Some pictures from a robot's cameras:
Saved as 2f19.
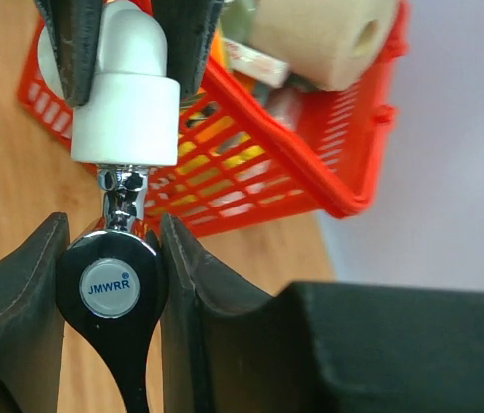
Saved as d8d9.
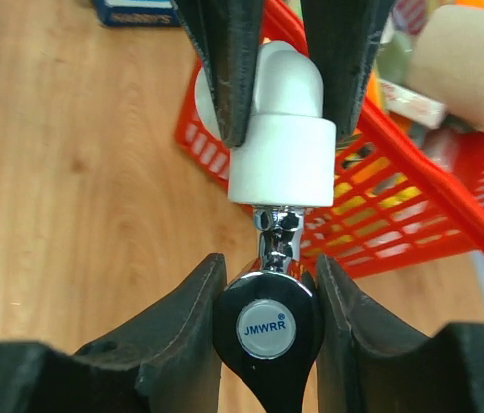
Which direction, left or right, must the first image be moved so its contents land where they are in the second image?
right
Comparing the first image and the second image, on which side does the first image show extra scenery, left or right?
right
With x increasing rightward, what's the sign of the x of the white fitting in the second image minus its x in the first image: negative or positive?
positive
